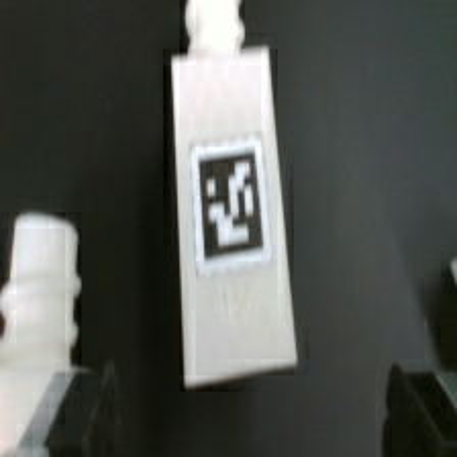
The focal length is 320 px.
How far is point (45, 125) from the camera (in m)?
0.14
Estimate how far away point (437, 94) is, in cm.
16.6
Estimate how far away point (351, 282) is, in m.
0.14
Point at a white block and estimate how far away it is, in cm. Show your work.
Pixel: (239, 321)
Edge pixels: (180, 221), (282, 212)
Apparent size = sqrt((282 - 180)^2 + (221 - 212)^2) = 102 px
Actual size ≈ 3.5 cm
Depth = focal length * actual size / apparent size = 320 * 3.5 / 102 = 11.0 cm
